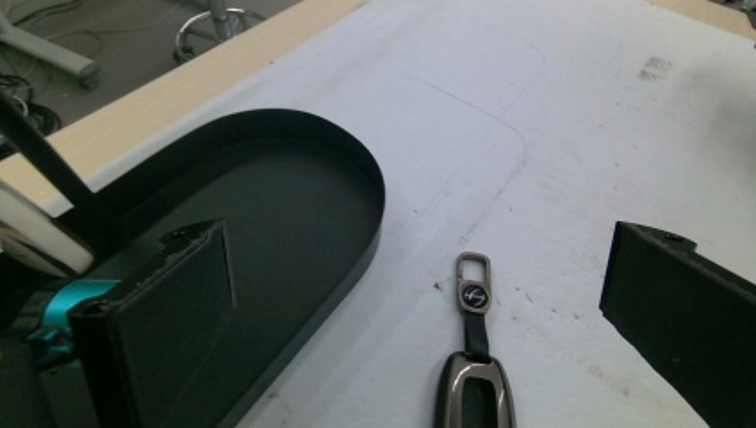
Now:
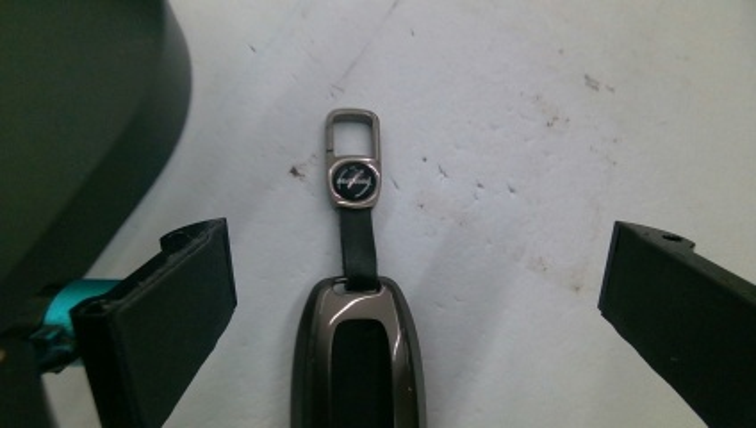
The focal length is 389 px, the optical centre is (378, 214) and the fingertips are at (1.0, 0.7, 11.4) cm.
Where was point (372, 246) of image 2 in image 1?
[485, 337]
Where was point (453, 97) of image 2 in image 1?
[537, 252]
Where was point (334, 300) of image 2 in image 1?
[462, 363]
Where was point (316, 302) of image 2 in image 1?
[451, 365]
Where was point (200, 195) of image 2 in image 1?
[382, 292]
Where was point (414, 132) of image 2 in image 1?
[511, 271]
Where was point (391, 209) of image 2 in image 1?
[495, 317]
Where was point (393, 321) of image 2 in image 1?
[499, 383]
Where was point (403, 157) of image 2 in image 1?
[504, 286]
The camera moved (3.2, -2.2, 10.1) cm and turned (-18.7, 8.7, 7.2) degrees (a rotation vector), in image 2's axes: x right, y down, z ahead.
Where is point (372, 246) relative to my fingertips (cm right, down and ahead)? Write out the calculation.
Match in image 1: (485, 337)
Lens distortion: small
Corrected for the turn = (485, 337) rotated by (18.7, -8.7, -7.2) degrees = (426, 195)
Parallax in x = 426 − 372 = 54 px
Pixels from centre = 426 − 378 = 48 px
Depth = (focal length × move right − pixels from centre × move ahead) / parallax = (389 × 3.2 − 48 × 10.1) / 54 = (1244.8 − 484.8) / 54 = 760 / 54 = 14.1 cm
Right of the camera = (x − centre x) × depth / focal length = (372 − 378) × 14.1 / 389 = -0.2 cm
Down from the camera = (y − centre y) × depth / focal length = (246 − 214) × 14.1 / 389 = 1.2 cm
Offset = (right, down, depth) − fingertips = (-0.2, 1.2, 14.1) − (1.0, 0.7, 11.4) = (-1.2, 0.5, 2.7) cm
Between the fingers? no
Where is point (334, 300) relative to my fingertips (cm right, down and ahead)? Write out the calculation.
Match in image 1: (462, 363)
Lens distortion: small
Corrected for the turn = (462, 363) rotated by (18.7, -8.7, -7.2) degrees = (407, 221)
Parallax in y = 221 − 300 = -79 px
Pixels from centre = 221 − 214 = 7 px
Depth = (focal length × move down − pixels from centre × move ahead) / parallax = (389 × (-2.2) − 7 × 10.1) / (-79) = (-855.8 − 70.7) / (-79) = -926.5 / (-79) = 11.7 cm
Right of the camera = (x − centre x) × depth / focal length = (334 − 378) × 11.7 / 389 = -1.3 cm
Down from the camera = (y − centre y) × depth / focal length = (300 − 214) × 11.7 / 389 = 2.6 cm
Offset = (right, down, depth) − fingertips = (-1.3, 2.6, 11.7) − (1.0, 0.7, 11.4) = (-2.3, 1.9, 0.3) cm
Between the fingers? no
